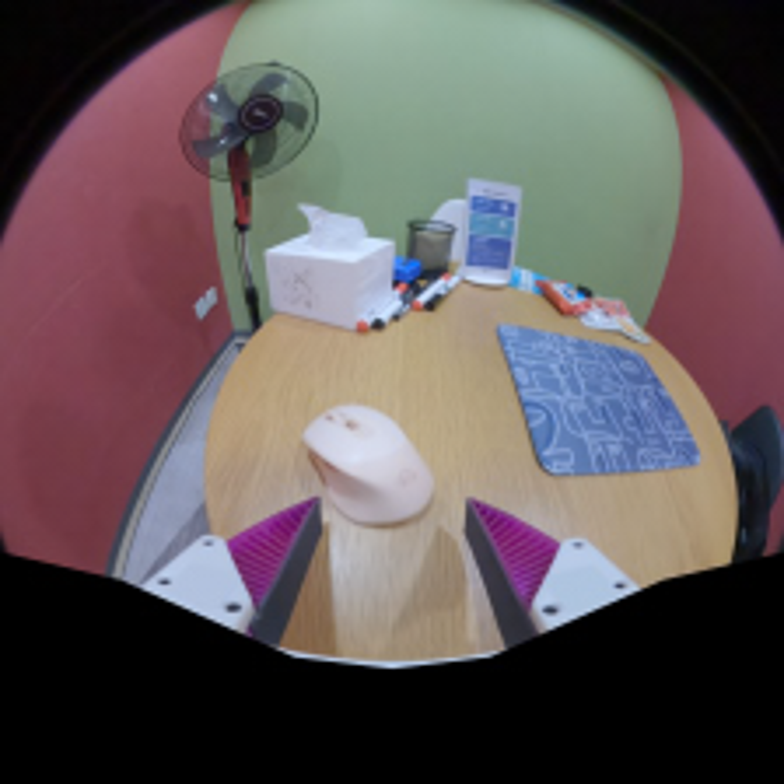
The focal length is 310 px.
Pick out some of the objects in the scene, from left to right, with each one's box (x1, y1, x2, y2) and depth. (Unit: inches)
white tissue box: [266, 234, 396, 329], 14.3 in
pink computer mouse: [304, 406, 434, 525], 7.6 in
black mesh pen holder: [406, 220, 455, 280], 18.8 in
blue patterned mouse pad: [497, 326, 700, 476], 11.7 in
snack packet: [508, 266, 550, 294], 22.7 in
snack packet: [539, 280, 592, 315], 19.0 in
snack packet: [581, 308, 620, 332], 18.7 in
snack packet: [592, 298, 630, 318], 20.8 in
snack packet: [616, 315, 651, 343], 19.4 in

